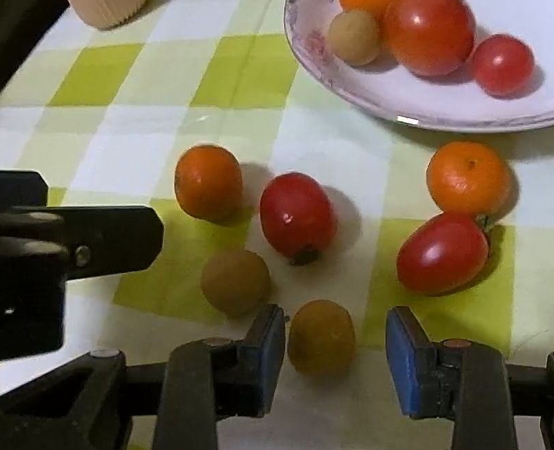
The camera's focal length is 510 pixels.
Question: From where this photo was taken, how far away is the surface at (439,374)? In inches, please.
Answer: ~4 in

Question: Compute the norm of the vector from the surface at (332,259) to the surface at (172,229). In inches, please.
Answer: ~3 in

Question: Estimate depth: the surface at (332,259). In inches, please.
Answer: ~8 in

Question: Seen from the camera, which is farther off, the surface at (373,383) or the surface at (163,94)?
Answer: the surface at (163,94)

